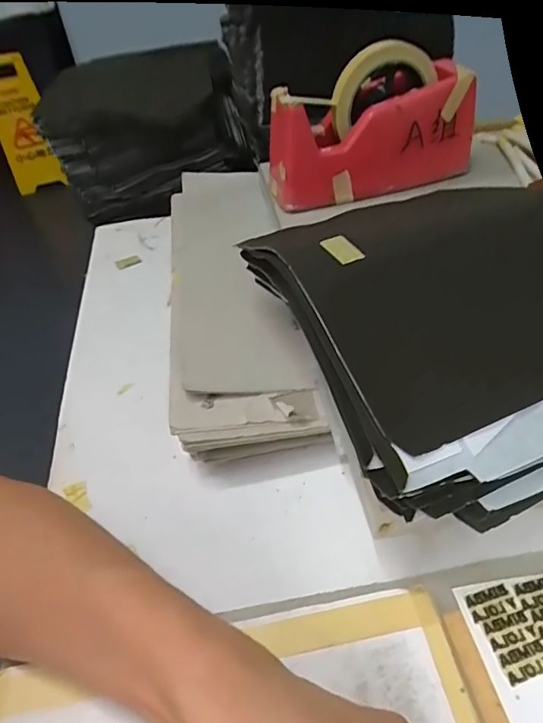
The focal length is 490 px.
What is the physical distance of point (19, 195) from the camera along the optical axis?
197.8 centimetres

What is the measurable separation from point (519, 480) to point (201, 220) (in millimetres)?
431

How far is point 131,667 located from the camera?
209mm

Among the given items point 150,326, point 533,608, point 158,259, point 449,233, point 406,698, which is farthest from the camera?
point 158,259

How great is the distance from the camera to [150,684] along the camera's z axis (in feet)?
0.660

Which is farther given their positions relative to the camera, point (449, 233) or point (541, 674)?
point (449, 233)

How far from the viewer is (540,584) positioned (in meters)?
0.283

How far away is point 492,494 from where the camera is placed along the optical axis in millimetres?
252

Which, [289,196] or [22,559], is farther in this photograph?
[289,196]

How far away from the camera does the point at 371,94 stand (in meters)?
0.457

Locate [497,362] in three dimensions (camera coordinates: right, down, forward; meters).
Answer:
(0.149, 0.001, 0.323)

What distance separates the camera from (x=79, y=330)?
1.543 ft

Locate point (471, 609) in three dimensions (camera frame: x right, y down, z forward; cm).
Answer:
(11.3, 14.0, 27.7)

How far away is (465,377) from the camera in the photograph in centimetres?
32.9

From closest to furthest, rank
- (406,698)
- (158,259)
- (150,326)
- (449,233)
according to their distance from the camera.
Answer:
(406,698), (449,233), (150,326), (158,259)

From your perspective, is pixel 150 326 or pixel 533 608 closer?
pixel 533 608

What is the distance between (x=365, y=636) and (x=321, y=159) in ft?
1.248

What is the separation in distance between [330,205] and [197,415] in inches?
10.34

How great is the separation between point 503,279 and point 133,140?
1.413ft

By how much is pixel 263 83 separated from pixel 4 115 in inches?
53.87

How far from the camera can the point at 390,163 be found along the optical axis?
0.470 metres

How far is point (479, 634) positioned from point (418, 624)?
3.5 cm

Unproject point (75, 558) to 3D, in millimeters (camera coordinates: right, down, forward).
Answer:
(-96, 96, 240)
